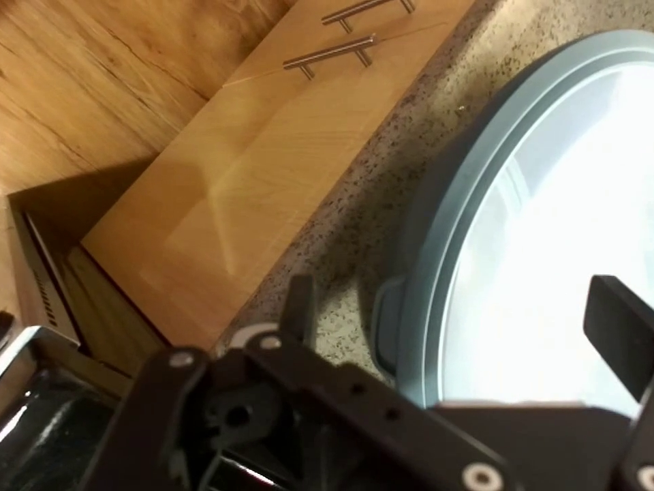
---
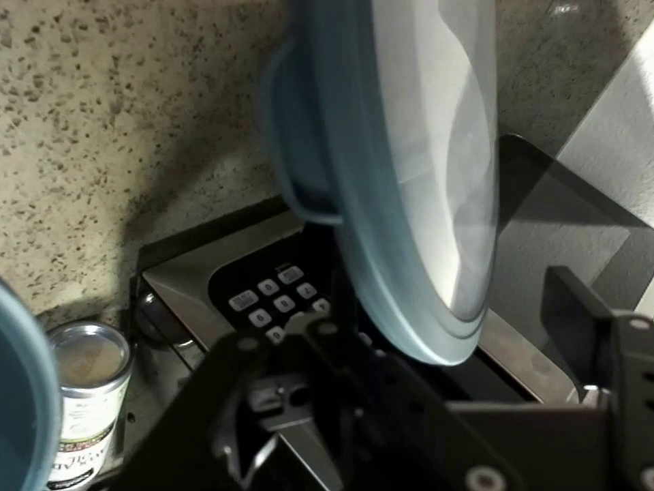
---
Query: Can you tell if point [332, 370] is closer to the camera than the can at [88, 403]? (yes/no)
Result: Yes.
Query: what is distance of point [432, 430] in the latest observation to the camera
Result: About 7.9 centimeters from the camera.
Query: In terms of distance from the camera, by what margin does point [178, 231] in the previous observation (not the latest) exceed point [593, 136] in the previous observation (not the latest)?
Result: Approximately 41.4 centimeters.
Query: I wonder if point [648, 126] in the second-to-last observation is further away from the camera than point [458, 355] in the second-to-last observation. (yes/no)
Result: Yes.
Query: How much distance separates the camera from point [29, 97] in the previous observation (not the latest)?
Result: It's about 94.4 centimeters away.
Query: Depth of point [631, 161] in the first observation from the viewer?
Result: It's 25.5 centimeters away.
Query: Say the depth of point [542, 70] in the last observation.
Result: Its depth is about 52.5 centimeters.
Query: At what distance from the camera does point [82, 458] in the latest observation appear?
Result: It's 31.9 centimeters away.
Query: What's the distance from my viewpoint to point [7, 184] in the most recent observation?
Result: Looks like 23.0 centimeters.
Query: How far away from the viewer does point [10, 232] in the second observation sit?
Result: It's about 24.6 centimeters away.
